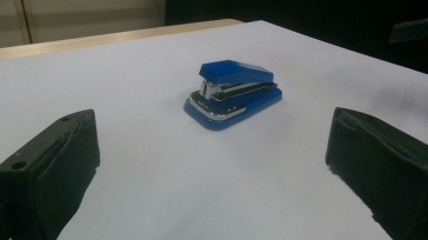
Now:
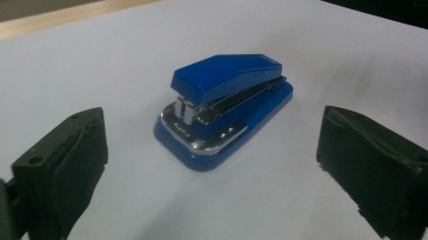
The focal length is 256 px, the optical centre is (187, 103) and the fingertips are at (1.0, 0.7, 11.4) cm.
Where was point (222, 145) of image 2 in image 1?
[228, 115]
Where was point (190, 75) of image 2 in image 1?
[211, 67]
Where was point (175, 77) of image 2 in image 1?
[202, 68]
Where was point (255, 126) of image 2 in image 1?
[252, 110]
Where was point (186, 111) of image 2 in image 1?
[207, 90]
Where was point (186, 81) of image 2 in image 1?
[208, 70]
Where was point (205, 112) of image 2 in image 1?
[218, 95]
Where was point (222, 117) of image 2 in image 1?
[230, 99]
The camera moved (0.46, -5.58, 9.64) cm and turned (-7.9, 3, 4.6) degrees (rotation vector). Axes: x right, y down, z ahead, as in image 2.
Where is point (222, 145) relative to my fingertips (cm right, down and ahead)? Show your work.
In image 1: (228, 115)
Lens distortion: small
Without the rotation = (228, 115) rotated by (7.9, -3, -4.6) degrees = (214, 77)
Disparity in y = 77 - 145 = -68 px
Pixels from centre = 77 - 103 = -26 px
Depth = (focal length × move down - pixels from centre × move ahead) / disparity = (256 × (-5.58) - (-26) × 9.64) / (-68) = (-1428.48 - (-250.64)) / (-68) = -1177.84 / (-68) = 17.3 cm
Right of the camera = (x - centre x) × depth / focal length = (222 - 187) × 17.3 / 256 = 2.4 cm
Down from the camera = (y - centre y) × depth / focal length = (145 - 103) × 17.3 / 256 = 2.8 cm
Offset = (right, down, depth) - fingertips = (2.4, 2.8, 17.3) - (1.0, 0.7, 11.4) = (1.4, 2.1, 5.9) cm
Between the fingers? no
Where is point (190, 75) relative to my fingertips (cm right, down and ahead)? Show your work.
In image 1: (211, 67)
Lens distortion: small
Without the rotation = (211, 67) rotated by (7.9, -3, -4.6) degrees = (194, 29)
Disparity in y = 29 - 75 = -46 px
Pixels from centre = 29 - 103 = -74 px
Depth = (focal length × move down - pixels from centre × move ahead) / disparity = (256 × (-5.58) - (-74) × 9.64) / (-46) = (-1428.48 - (-713.36)) / (-46) = -715.12 / (-46) = 15.5 cm
Right of the camera = (x - centre x) × depth / focal length = (190 - 187) × 15.5 / 256 = 0.2 cm
Down from the camera = (y - centre y) × depth / focal length = (75 - 103) × 15.5 / 256 = -1.7 cm
Offset = (right, down, depth) - fingertips = (0.2, -1.7, 15.5) - (1.0, 0.7, 11.4) = (-0.8, -2.4, 4.1) cm
Between the fingers? no
